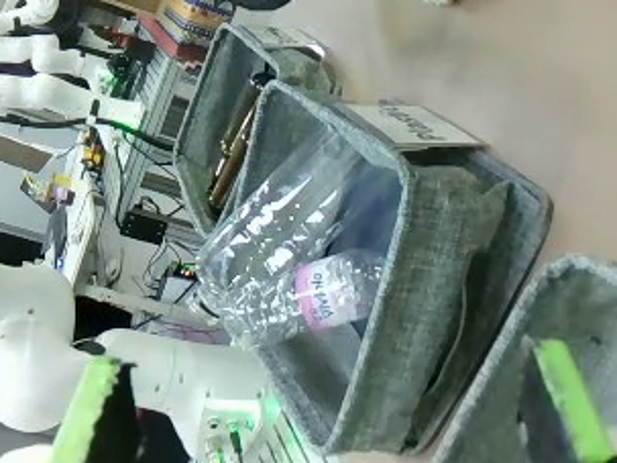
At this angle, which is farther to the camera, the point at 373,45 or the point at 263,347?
the point at 373,45

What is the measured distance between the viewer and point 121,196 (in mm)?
2586

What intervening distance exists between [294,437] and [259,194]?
16.16 inches

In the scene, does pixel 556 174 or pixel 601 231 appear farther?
pixel 556 174

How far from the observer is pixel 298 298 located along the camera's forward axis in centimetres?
58.8

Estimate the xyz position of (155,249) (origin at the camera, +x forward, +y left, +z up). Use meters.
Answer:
(2.725, 0.572, -0.074)

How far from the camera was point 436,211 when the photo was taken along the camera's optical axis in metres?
0.436

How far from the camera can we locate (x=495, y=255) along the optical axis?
49.0cm

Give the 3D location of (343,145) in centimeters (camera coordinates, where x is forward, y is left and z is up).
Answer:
(69.1, -3.3, 8.0)

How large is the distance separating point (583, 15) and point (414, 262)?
0.213 m

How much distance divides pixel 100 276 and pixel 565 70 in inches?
94.61

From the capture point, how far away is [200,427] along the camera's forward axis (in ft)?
3.509

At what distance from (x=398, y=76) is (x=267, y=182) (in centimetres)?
16.2

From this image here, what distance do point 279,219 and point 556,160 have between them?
310 millimetres

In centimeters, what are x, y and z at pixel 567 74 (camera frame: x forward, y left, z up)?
(48.1, -18.0, 10.6)

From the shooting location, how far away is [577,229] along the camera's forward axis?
0.443m

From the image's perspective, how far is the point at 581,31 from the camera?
1.555 feet

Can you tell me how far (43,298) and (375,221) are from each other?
0.526m

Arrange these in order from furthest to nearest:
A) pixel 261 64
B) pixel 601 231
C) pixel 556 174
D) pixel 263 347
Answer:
pixel 261 64, pixel 263 347, pixel 556 174, pixel 601 231

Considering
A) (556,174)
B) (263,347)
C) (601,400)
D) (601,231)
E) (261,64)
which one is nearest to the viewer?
(601,400)

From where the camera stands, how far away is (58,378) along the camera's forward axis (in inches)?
37.76

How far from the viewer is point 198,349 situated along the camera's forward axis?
1.085 m
